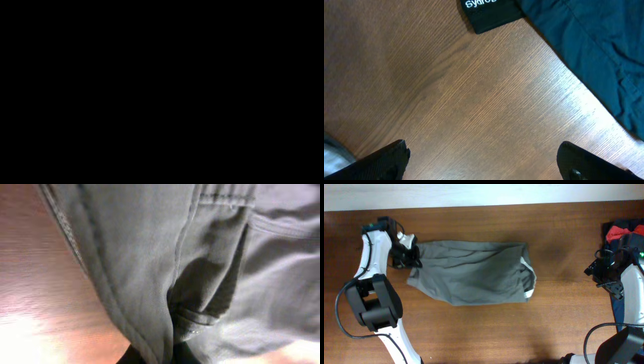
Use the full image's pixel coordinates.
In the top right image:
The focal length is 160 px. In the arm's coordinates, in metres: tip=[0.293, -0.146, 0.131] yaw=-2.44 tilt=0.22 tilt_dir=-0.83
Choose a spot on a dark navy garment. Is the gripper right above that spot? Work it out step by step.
Dark navy garment: at (584, 55)
Where the gripper would land: (484, 93)
Error right in the picture ≈ 0.137 m
Error up in the picture ≈ 0.053 m
Picture right, in the arm's axes = (cos(yaw), sin(yaw)) = (cos(-2.44), sin(-2.44)) = (-0.764, -0.645)
Picture up, in the arm's axes = (-sin(yaw), cos(yaw)) = (0.645, -0.764)
Move = error right * picture right + error up * picture up = 0.137 * (-0.764, -0.645) + 0.053 * (0.645, -0.764) = (-0.070, -0.129) m
Target = tip + move = (0.293, -0.146) + (-0.070, -0.129) = (0.223, -0.275) m
Distance to move = sqrt((-0.070)^2 + (-0.129)^2) = 0.147 m
Lined up (within 0.02 m)? 0.147 >= 0.02, so no
